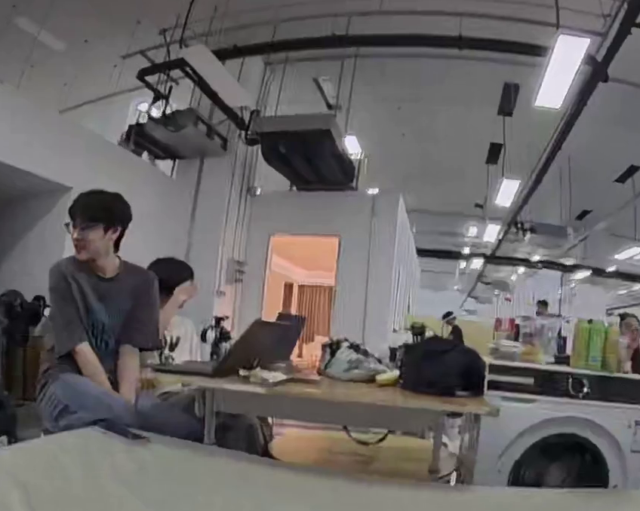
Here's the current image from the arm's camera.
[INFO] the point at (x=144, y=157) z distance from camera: 610.4 cm
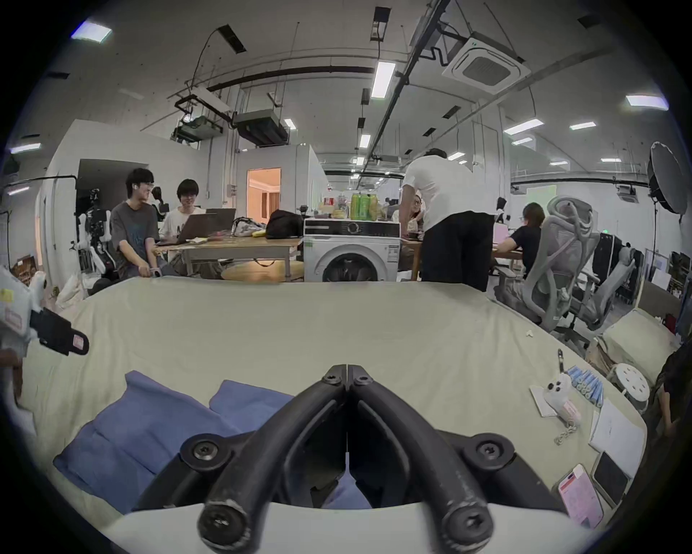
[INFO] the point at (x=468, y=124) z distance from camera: 457.6 cm
